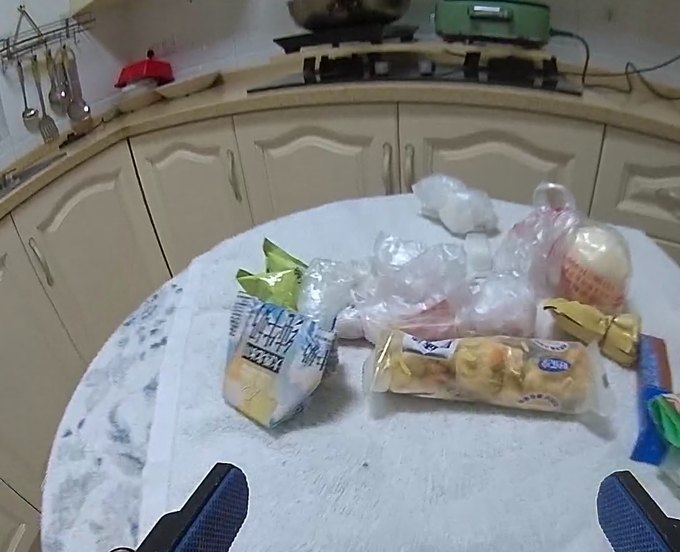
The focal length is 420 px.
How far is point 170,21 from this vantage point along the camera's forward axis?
1531 millimetres

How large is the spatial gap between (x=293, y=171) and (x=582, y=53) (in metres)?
0.974

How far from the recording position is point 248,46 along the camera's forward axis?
1.509 meters

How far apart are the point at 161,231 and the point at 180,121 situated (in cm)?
46.0

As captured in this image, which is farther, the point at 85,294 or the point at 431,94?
the point at 85,294

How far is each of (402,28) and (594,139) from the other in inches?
22.42

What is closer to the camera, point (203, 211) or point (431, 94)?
point (431, 94)

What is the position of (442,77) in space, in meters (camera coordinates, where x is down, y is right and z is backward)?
(-0.478, 0.219, -0.914)

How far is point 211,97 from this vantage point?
1.229 meters

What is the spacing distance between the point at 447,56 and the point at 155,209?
1.035 metres

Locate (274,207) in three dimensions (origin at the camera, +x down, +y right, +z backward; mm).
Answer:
(-193, -186, -1182)

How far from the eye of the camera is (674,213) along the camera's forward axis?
717 millimetres

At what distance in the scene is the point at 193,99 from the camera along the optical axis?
1.278 m

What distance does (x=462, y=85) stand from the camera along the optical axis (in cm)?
83.0

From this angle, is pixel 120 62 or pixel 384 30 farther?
pixel 120 62

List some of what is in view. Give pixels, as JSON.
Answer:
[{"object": "blue-white snack bag", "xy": [275, 356]}, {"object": "clear bread pack", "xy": [487, 380]}, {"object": "gold wrapper", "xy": [595, 326]}]

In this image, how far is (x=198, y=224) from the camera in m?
1.343

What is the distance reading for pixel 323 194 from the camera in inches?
43.19
